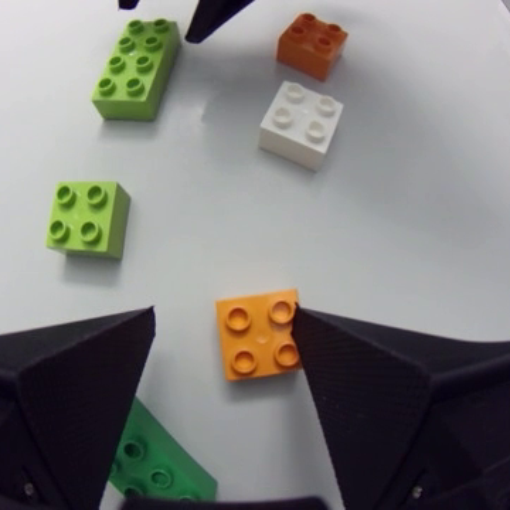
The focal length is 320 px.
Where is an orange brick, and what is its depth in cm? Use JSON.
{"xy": [261, 336], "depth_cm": 11.4}
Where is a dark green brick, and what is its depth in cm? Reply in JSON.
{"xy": [155, 456], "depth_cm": 10.3}
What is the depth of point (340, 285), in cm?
13.6
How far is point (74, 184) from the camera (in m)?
0.134
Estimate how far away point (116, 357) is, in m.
0.089
